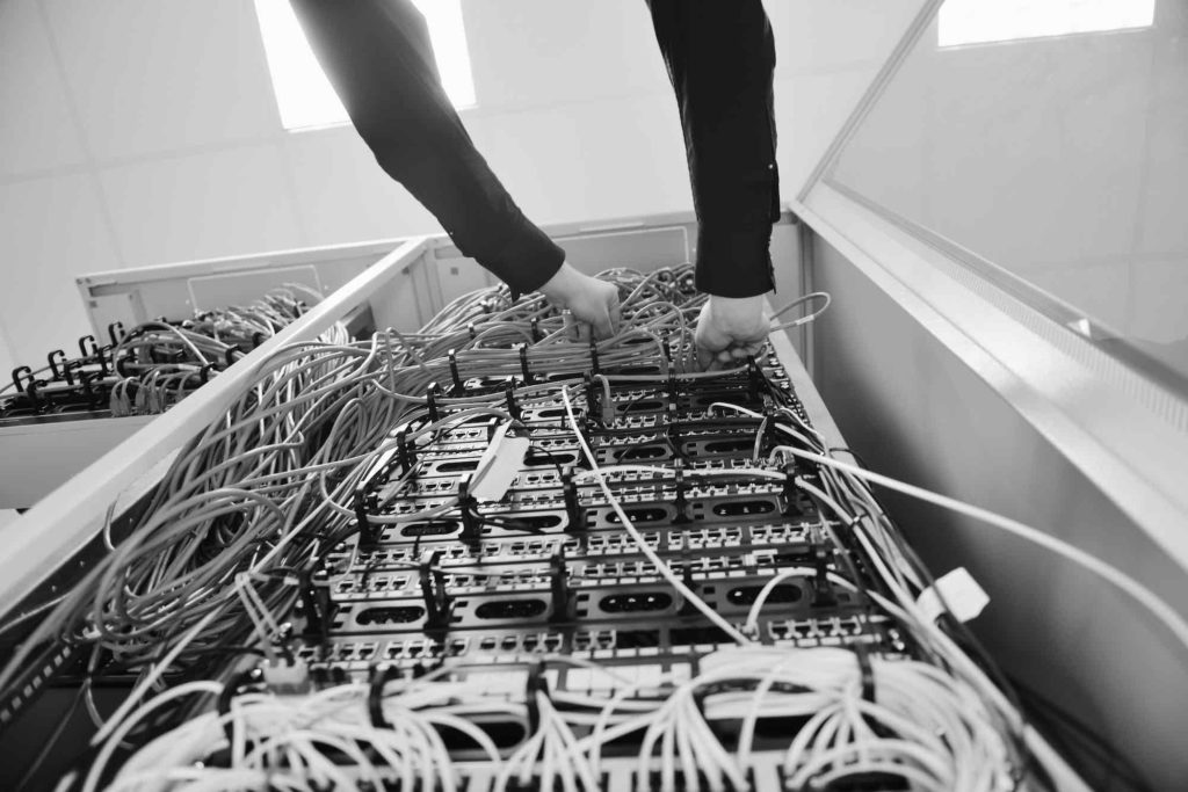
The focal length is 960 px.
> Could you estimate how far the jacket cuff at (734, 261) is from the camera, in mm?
1446 mm
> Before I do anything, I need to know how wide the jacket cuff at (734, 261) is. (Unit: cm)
11.0 cm
